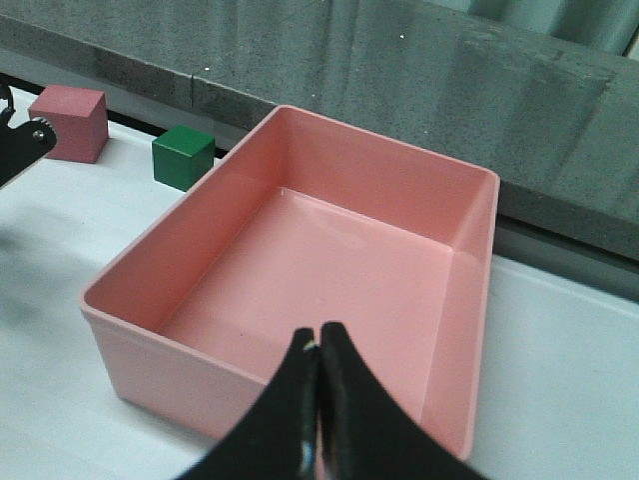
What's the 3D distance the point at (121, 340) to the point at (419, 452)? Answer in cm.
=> About 26.5 centimetres
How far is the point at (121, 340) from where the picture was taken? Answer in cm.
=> About 29.4 centimetres
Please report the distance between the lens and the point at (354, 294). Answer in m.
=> About 0.468 metres
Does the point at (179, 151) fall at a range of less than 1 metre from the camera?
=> Yep
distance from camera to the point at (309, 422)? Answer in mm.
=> About 75 millimetres
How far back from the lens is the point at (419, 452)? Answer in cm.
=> About 6.6 centimetres
